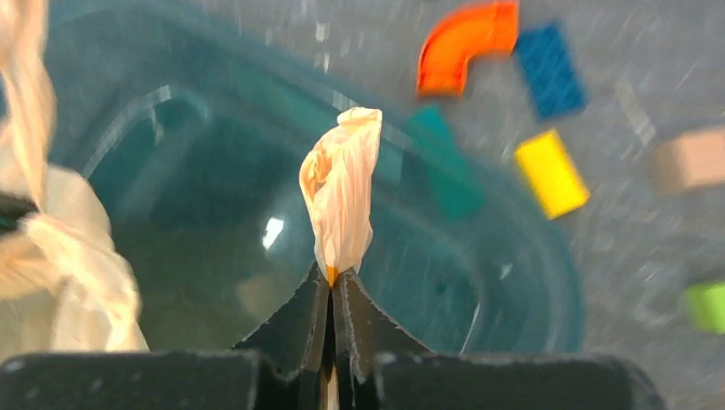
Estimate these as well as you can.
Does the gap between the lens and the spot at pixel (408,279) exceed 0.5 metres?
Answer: no
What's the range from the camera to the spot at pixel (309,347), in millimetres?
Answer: 79
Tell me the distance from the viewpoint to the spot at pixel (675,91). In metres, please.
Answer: 0.320
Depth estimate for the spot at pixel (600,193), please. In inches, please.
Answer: 12.3
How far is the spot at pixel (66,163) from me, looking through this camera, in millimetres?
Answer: 348
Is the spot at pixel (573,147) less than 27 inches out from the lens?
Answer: yes
